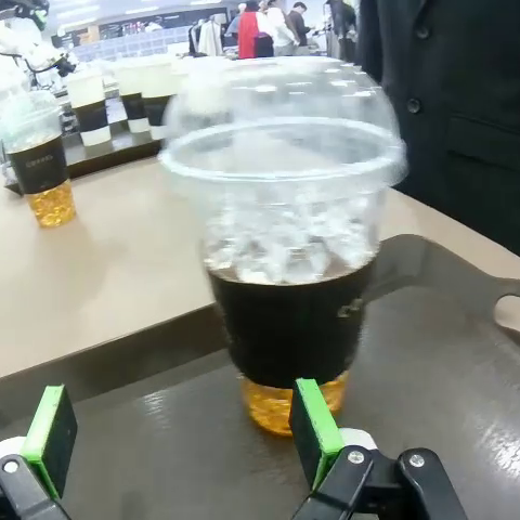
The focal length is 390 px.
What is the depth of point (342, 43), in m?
3.88
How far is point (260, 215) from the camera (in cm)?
12.3
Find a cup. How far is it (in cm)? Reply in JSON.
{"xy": [284, 168], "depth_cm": 11.4}
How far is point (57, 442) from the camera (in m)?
0.10
